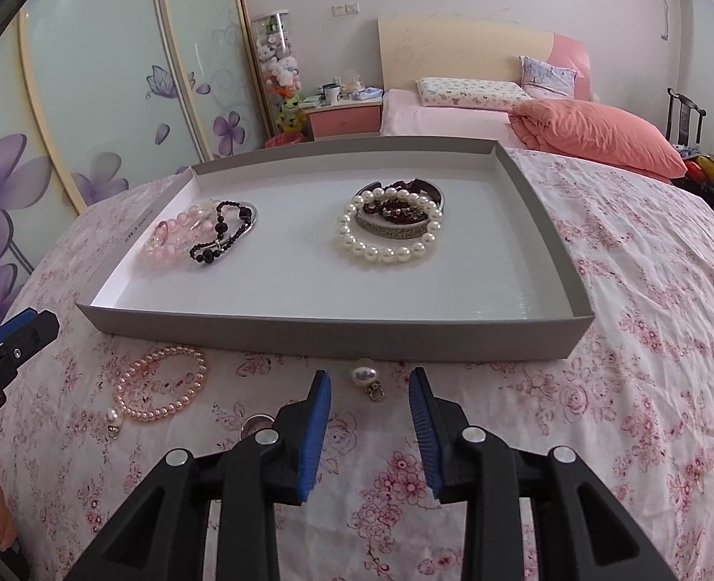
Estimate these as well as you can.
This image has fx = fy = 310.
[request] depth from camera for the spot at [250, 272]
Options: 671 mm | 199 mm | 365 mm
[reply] 199 mm
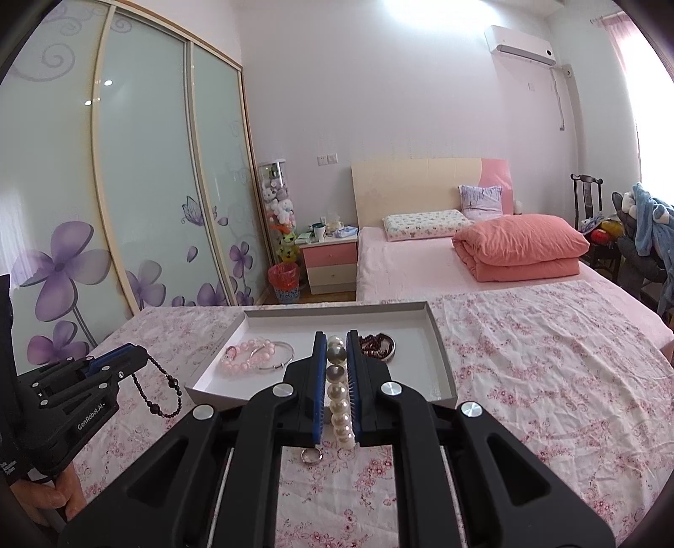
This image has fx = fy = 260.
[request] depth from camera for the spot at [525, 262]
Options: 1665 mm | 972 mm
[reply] 972 mm
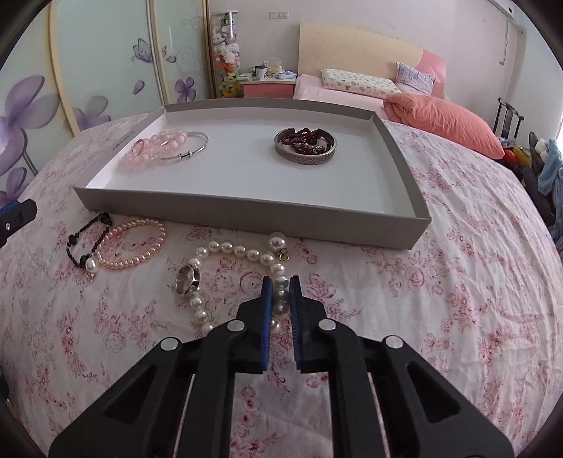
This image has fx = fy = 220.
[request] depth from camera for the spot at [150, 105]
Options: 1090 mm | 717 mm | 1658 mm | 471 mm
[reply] 1090 mm
